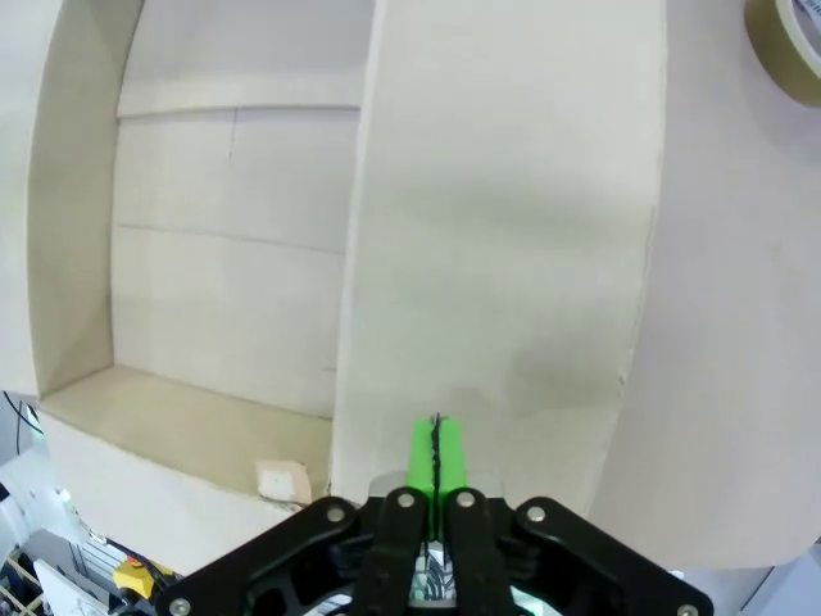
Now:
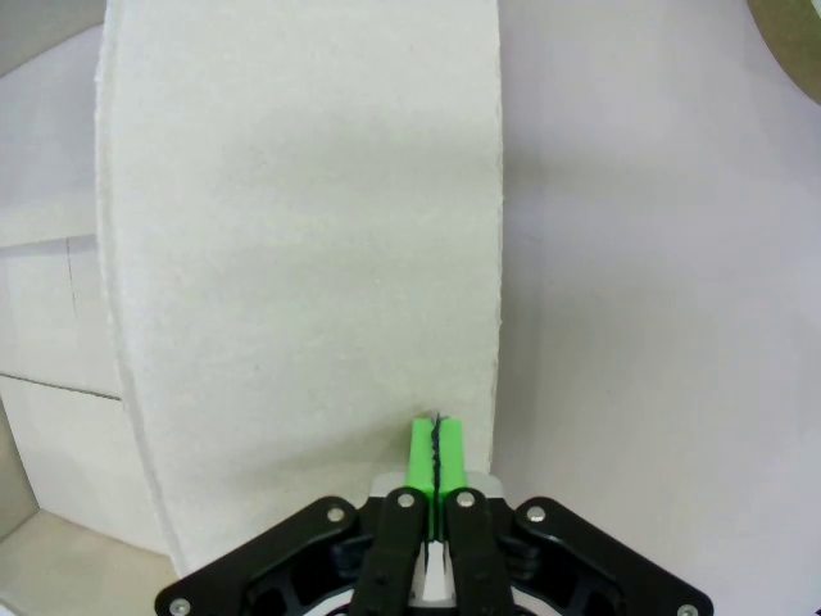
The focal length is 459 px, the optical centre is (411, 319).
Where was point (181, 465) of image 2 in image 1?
[382, 203]
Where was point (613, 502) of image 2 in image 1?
[636, 363]
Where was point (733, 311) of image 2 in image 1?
[723, 225]
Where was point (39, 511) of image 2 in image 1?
[113, 365]
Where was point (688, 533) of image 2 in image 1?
[693, 410]
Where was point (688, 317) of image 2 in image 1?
[691, 222]
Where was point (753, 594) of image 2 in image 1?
[747, 503]
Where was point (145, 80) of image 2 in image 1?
out of view
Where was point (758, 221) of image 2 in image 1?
[742, 167]
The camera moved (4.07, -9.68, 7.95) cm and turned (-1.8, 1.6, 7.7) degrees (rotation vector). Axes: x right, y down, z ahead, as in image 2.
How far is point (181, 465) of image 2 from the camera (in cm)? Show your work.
Match in image 1: (382, 203)
Lens distortion: too large to triangulate
Estimated depth ~ 11.6 cm
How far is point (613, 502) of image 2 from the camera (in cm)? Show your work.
Match in image 1: (636, 363)
Lens distortion: too large to triangulate
Estimated depth ~ 21.5 cm
